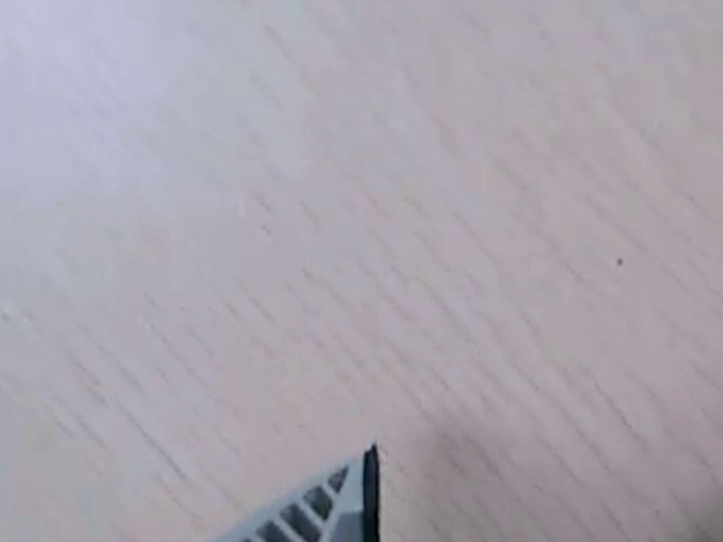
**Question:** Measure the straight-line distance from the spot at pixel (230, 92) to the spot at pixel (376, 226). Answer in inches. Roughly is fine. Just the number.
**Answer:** 1

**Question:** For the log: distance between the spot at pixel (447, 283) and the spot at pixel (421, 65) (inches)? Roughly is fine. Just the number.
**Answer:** 1

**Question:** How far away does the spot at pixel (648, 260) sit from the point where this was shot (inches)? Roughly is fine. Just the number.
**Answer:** 5

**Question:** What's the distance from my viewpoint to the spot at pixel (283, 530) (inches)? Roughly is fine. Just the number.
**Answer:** 4

